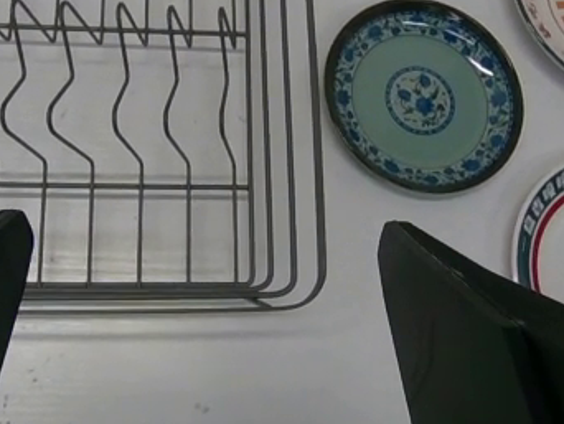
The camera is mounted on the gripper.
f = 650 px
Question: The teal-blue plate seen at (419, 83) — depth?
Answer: 19.0 in.

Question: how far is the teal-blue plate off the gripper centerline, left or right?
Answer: Looks like 5.8 in right.

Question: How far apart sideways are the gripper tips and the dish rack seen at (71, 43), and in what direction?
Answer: Estimate: 4.2 in left.

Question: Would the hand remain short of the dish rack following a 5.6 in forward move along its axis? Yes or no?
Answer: Yes

